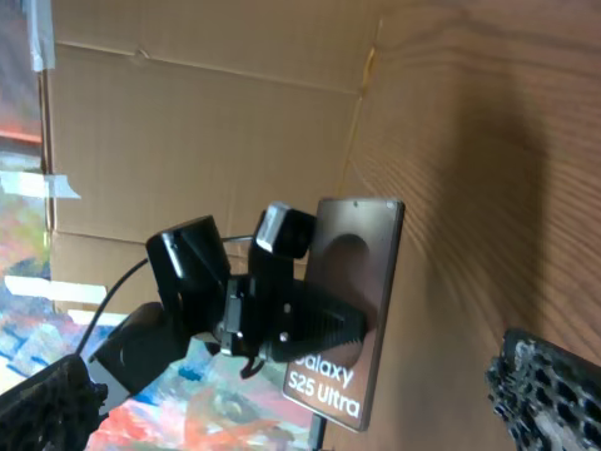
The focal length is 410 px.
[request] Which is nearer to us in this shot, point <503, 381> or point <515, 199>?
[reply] point <503, 381>
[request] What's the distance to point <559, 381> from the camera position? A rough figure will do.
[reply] about 76 mm
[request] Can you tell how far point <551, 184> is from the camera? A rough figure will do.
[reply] about 274 mm
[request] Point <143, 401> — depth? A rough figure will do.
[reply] about 1068 mm
